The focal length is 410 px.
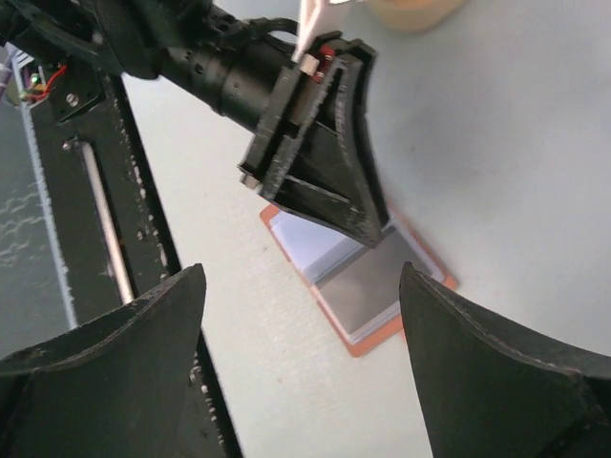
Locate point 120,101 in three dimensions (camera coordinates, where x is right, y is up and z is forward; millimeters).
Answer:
(-214, 147, 474)

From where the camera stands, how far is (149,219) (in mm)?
428

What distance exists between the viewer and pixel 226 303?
0.387 m

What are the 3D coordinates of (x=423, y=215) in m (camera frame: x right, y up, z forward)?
(0.101, 0.012, 0.352)

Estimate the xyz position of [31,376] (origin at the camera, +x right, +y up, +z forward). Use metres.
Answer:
(-0.038, -0.020, 0.056)

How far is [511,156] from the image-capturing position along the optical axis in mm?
341

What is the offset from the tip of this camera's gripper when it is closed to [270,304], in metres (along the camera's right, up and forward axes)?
(-0.030, -0.052, 0.225)

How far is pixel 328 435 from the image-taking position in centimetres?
33.8

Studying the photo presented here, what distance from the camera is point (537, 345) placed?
0.080 metres

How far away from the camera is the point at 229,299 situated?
0.387 meters

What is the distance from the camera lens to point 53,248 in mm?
451

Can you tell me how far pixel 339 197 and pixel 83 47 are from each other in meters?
0.187

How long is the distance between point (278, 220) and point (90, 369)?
12.27 inches

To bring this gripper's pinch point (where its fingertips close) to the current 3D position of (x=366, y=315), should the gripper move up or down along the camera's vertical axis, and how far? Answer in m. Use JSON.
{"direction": "down", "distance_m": 0.055}

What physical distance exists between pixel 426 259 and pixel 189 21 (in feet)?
0.790

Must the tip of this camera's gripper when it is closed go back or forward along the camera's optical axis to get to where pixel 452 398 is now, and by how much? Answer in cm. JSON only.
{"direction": "back", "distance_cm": 5.3}

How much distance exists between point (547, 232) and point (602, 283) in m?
0.053

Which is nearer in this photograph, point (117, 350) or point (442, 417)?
point (117, 350)

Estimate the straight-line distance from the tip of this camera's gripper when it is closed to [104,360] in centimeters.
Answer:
8.3

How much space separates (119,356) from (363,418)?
0.972 feet

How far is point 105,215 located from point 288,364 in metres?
0.255

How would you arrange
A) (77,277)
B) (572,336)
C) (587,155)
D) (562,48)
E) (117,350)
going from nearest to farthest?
(117,350), (572,336), (587,155), (562,48), (77,277)

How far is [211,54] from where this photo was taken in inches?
9.63

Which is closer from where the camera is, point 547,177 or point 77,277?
point 547,177

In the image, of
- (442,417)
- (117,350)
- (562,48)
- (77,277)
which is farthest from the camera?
(77,277)

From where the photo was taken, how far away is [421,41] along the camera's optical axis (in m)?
0.384

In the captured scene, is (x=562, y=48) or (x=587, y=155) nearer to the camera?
(x=587, y=155)
